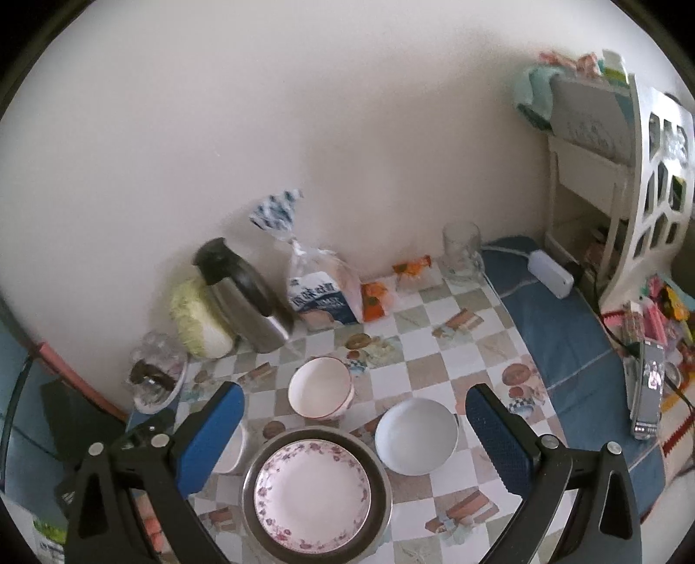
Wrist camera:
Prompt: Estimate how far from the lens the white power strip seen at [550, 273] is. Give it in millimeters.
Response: 442 mm

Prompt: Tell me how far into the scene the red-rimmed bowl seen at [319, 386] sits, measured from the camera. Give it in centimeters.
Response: 46.4 cm

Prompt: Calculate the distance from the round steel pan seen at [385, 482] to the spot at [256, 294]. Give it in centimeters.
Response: 37.4 cm

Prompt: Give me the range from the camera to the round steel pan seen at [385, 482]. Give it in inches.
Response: 11.4 in

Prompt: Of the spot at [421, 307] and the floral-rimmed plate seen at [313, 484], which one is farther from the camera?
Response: the spot at [421, 307]

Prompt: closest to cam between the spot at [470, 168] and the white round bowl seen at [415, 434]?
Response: the white round bowl seen at [415, 434]

